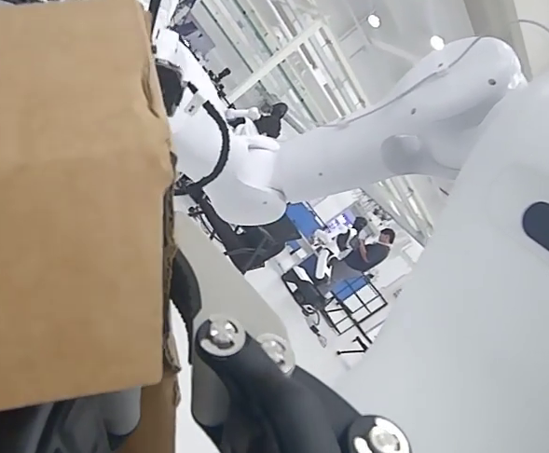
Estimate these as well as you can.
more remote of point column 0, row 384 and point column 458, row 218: point column 458, row 218
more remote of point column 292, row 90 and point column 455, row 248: point column 292, row 90
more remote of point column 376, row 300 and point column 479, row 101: point column 376, row 300
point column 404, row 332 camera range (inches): 14.7
